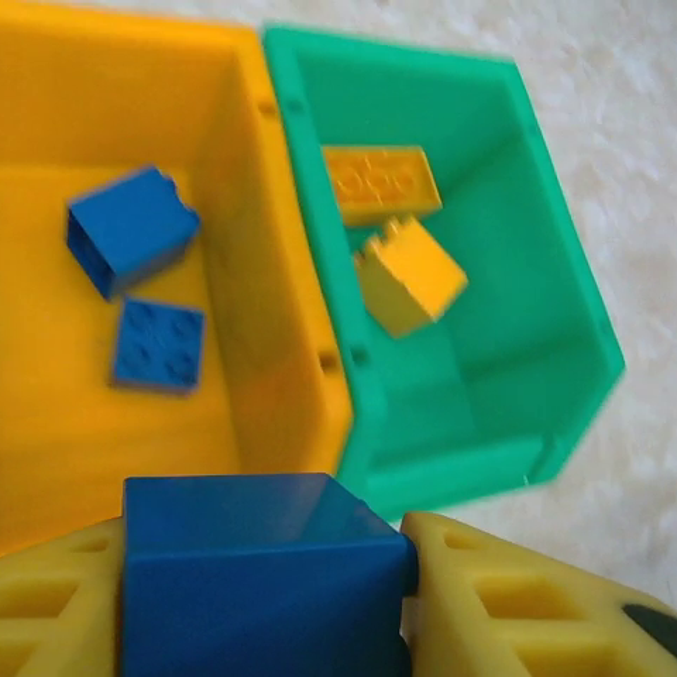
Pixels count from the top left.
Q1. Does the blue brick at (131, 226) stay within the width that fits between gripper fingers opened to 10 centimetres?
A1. yes

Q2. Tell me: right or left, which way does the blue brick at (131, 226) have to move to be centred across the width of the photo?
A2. right

